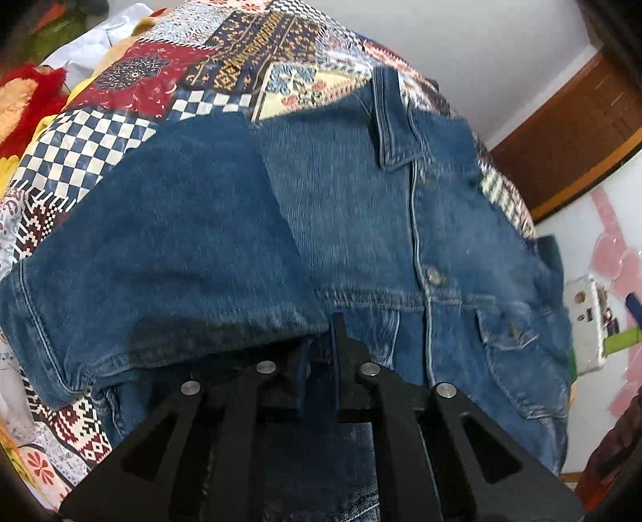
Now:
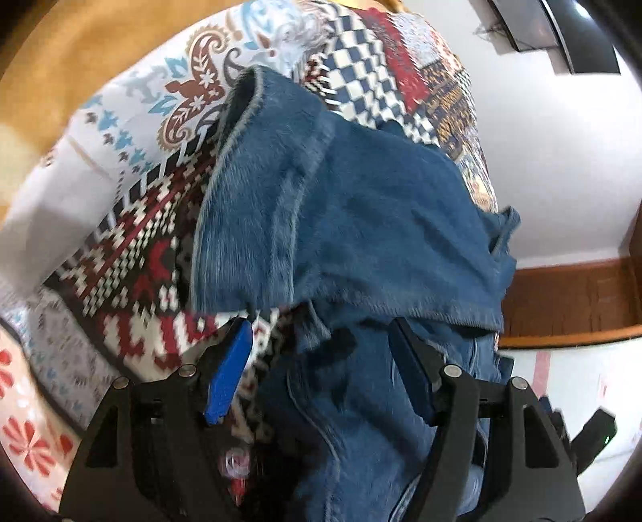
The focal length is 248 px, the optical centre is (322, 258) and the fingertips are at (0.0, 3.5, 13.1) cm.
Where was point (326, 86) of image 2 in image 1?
[59, 203]
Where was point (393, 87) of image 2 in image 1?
[122, 120]
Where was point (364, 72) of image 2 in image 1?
[77, 153]
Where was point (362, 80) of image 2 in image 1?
[78, 161]
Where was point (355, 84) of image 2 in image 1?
[75, 171]
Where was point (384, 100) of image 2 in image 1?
[120, 139]
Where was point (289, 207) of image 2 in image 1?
[38, 338]
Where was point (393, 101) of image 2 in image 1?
[126, 130]
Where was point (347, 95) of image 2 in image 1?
[75, 188]
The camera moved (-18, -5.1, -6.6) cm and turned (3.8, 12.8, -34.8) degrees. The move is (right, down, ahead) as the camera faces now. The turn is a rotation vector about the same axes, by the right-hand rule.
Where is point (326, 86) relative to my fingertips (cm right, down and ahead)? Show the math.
Same point in image 1: (59, 203)
Lens distortion: too large to triangulate
Estimated depth ≈ 13.9 cm
Right of the camera ≈ 0.3 cm
Down from the camera ≈ -11.7 cm
From the fingertips = (right, down, depth) − fingertips = (0.3, -11.7, 13.9) − (0.0, 3.5, 13.1) = (0.3, -15.2, 0.8) cm
Between the fingers? no
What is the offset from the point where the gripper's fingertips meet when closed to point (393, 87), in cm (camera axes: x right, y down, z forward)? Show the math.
Same point in image 1: (122, 120)
Lens distortion: too large to triangulate
Estimated depth ≈ 19.0 cm
Right of the camera ≈ 6.9 cm
Down from the camera ≈ -16.6 cm
From the fingertips = (right, down, depth) − fingertips = (6.9, -16.6, 19.0) − (0.0, 3.5, 13.1) = (6.9, -20.1, 5.9) cm
Between the fingers? no
